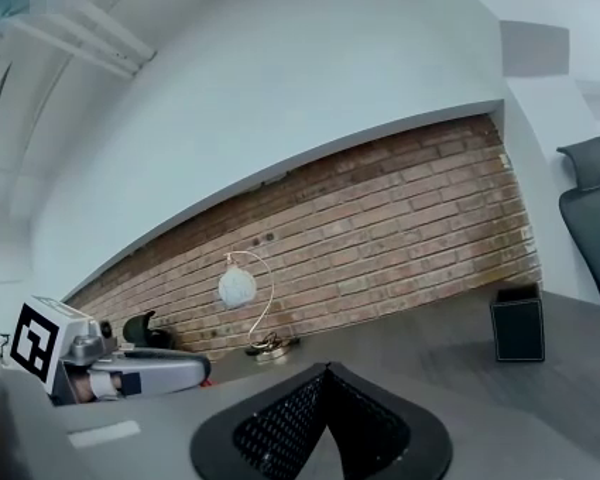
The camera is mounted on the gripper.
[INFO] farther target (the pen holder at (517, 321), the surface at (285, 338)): surface at (285, 338)
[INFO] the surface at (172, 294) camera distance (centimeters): 111
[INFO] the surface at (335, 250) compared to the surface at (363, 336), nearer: surface at (363, 336)
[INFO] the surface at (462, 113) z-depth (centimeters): 61
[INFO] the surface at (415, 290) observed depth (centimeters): 71
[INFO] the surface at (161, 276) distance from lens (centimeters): 115
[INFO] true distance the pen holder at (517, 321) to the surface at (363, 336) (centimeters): 46
